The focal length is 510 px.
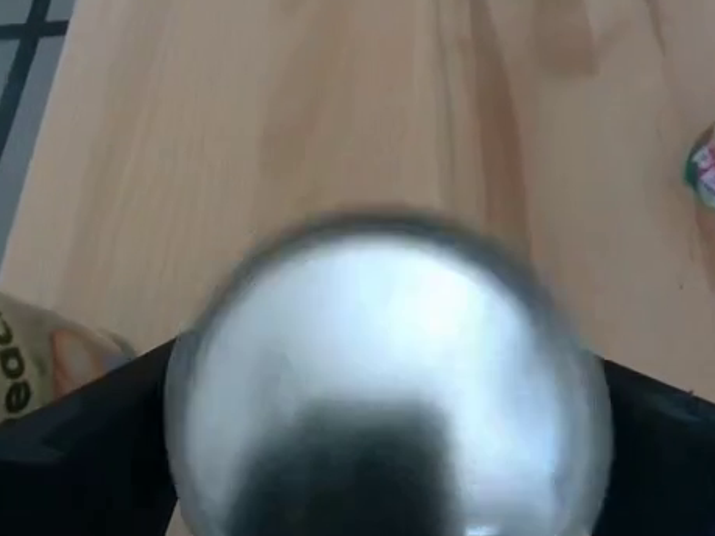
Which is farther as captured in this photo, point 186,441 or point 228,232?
point 228,232

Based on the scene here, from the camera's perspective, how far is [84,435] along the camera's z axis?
0.058 m

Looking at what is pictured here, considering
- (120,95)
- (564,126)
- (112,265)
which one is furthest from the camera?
(564,126)

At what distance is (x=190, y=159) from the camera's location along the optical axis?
224 millimetres

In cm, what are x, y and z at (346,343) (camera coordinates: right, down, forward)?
(-0.2, 1.2, 8.2)

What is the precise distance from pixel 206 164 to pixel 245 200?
2.7 centimetres

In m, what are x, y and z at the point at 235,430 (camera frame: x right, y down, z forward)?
(-0.019, 0.026, 0.078)

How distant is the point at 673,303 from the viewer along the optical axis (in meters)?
0.331

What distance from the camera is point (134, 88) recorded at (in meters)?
0.242

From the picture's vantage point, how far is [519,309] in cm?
8.4

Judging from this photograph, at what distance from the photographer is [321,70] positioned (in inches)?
9.24

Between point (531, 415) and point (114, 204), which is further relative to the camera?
point (114, 204)

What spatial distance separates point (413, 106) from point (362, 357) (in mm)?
167

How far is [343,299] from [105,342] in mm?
132

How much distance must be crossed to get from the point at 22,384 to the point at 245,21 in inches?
7.91

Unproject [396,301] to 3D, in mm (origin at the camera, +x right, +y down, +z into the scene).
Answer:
(6, 6, 84)

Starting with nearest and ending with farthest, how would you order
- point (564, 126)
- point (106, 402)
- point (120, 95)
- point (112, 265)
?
point (106, 402) < point (112, 265) < point (120, 95) < point (564, 126)

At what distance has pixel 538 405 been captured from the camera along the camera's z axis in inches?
3.14

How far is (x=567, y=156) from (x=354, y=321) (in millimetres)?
341

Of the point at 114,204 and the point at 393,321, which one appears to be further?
the point at 114,204

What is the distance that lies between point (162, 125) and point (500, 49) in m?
0.296

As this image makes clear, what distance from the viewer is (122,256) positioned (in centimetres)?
21.1

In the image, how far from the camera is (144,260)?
209mm
